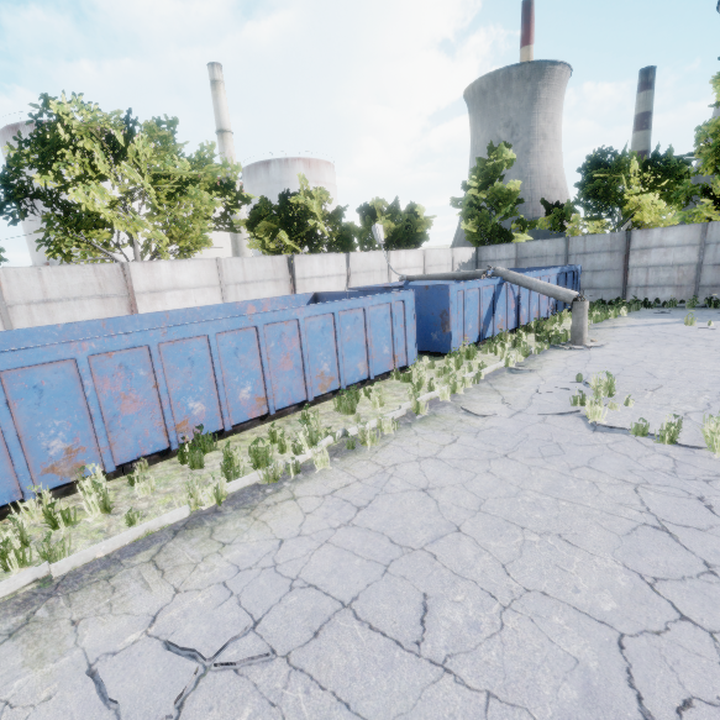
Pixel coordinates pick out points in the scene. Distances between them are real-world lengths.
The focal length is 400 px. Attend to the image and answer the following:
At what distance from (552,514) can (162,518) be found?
478 centimetres

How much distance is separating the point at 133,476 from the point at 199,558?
2816 mm

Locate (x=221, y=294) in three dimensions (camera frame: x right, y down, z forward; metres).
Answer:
(-5.03, -2.36, 14.37)

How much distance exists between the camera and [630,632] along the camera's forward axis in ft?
10.2

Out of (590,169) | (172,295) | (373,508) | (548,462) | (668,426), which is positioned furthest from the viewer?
(590,169)

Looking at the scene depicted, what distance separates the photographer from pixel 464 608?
3.45 meters

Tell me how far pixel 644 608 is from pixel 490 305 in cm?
1156

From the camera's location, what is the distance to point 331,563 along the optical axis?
4106 millimetres

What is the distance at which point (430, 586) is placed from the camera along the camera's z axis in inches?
147

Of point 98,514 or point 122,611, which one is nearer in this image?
point 122,611

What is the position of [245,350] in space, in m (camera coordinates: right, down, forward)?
(-2.21, -0.18, 7.57)

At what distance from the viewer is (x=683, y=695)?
2.65 metres

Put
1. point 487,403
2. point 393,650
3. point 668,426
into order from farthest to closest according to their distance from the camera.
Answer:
point 487,403, point 668,426, point 393,650

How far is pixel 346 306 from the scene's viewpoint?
9238 millimetres

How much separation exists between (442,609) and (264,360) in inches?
219

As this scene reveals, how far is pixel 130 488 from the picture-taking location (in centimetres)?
598

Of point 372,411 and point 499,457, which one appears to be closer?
point 499,457

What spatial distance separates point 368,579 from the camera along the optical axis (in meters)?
3.85

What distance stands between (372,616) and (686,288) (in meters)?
22.9

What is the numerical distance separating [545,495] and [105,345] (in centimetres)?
654

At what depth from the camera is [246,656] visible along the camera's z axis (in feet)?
10.2

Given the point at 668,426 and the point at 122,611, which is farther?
the point at 668,426

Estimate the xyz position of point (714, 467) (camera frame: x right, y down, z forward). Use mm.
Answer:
(4794, 1461, 5364)
